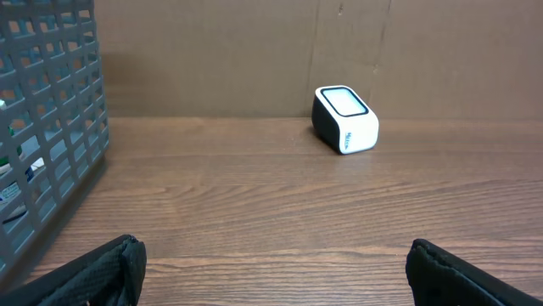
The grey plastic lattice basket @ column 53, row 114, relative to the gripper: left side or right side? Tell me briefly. Left, I think.
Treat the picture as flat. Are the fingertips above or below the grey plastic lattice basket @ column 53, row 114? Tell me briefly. The fingertips appear below the grey plastic lattice basket @ column 53, row 114 in the picture.
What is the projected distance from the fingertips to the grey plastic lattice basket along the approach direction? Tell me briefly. The grey plastic lattice basket: 182 mm.
